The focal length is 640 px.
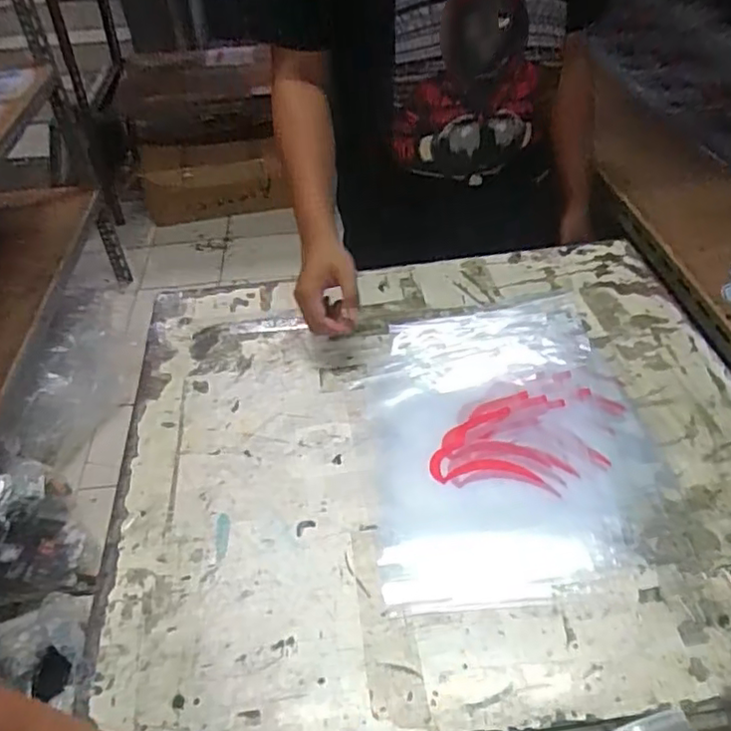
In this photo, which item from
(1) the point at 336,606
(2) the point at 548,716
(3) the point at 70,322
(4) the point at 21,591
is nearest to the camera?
(2) the point at 548,716

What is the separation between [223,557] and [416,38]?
0.631 m

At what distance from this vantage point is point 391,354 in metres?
0.804

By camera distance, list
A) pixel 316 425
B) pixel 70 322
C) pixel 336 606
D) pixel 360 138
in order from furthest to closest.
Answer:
1. pixel 70 322
2. pixel 360 138
3. pixel 316 425
4. pixel 336 606

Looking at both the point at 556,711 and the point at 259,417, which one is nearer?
the point at 556,711

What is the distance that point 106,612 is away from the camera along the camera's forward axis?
1.908 ft

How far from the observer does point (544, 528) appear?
62.3cm

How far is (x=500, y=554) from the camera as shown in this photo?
60.8 centimetres

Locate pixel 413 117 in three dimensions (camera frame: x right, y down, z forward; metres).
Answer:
(0.064, -0.327, 0.843)

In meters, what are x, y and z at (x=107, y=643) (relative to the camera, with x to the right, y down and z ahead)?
(-0.226, 0.244, 0.561)

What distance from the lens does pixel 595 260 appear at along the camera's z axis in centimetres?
92.6

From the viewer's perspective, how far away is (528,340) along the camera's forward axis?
0.788 m

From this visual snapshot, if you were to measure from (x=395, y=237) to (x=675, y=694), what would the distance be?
821 mm

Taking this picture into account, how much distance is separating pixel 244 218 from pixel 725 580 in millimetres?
2148

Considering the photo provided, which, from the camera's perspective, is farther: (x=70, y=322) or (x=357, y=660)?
(x=70, y=322)

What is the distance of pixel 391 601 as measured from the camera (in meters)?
0.579

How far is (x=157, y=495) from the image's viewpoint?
2.212ft

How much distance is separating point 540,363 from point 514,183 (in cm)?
42.3

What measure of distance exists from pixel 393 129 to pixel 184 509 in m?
0.560

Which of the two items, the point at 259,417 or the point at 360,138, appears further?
the point at 360,138

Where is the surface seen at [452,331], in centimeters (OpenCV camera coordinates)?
(11.1, -4.4, 81.7)

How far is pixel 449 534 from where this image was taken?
0.628m

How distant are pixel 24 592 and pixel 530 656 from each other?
3.909 ft
